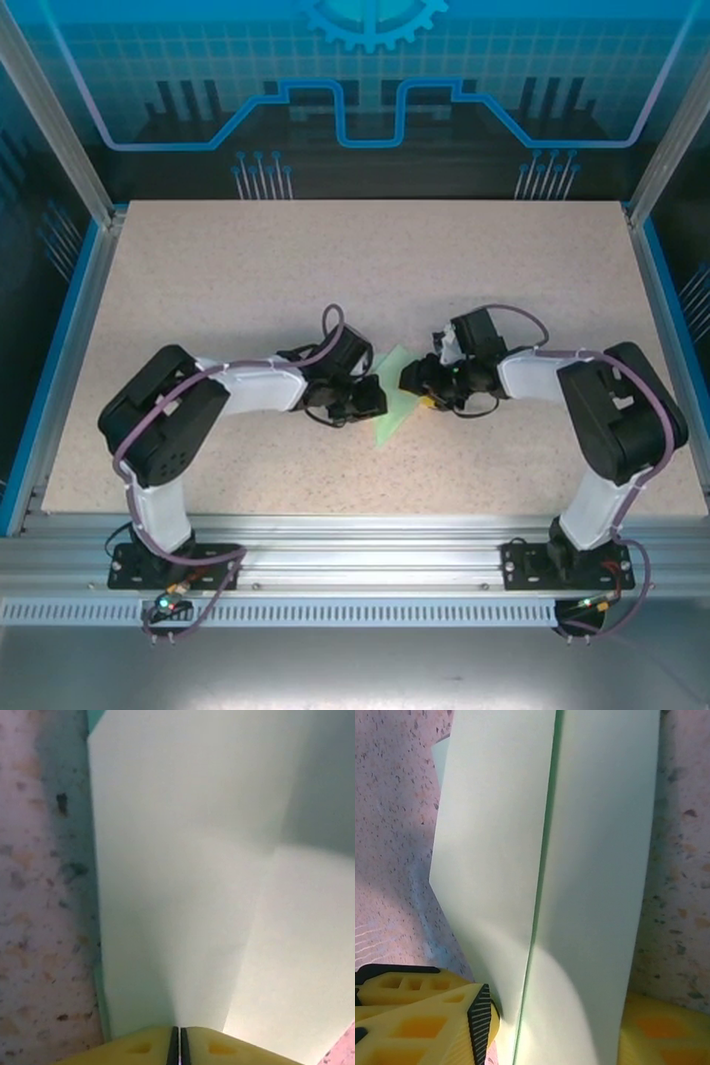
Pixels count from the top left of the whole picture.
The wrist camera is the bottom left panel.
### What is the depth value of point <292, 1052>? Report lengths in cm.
11.8 centimetres

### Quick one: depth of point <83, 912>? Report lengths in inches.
3.0 inches

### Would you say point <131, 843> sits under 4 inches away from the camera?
yes

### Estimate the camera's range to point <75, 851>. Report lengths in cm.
7.2 centimetres

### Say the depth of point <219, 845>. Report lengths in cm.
8.6 centimetres

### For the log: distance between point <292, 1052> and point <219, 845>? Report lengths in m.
0.069 metres

